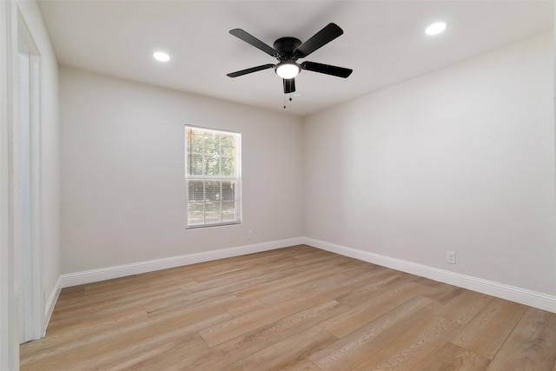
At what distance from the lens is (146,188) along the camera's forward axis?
130 inches

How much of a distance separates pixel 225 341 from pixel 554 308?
2.90 metres

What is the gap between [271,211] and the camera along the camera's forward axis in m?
4.49

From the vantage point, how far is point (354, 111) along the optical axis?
3.95m

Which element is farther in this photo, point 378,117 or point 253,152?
point 253,152

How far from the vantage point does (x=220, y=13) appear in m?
2.00

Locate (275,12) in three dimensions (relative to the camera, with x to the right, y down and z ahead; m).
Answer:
(-0.02, -1.42, 1.98)

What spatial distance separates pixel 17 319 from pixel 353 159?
392 centimetres

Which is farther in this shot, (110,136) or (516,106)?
(110,136)

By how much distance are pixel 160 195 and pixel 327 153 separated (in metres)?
2.86

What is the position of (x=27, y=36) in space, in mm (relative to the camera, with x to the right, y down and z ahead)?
(-1738, -1030, 1670)

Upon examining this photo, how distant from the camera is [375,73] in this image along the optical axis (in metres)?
3.04

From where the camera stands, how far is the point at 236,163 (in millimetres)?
4188

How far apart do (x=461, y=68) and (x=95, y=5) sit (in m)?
3.64

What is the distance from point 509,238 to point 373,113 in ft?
7.31

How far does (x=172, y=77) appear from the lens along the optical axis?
312cm

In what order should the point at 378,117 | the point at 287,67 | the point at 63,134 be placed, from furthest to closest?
the point at 378,117, the point at 63,134, the point at 287,67

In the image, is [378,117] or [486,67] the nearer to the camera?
[486,67]

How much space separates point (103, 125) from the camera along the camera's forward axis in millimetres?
3025

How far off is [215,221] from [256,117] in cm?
196

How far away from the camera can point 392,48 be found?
2490 millimetres

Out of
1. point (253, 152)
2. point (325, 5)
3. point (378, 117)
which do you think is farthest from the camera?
point (253, 152)

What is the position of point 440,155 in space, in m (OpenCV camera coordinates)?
(1.98, -0.37, 2.93)
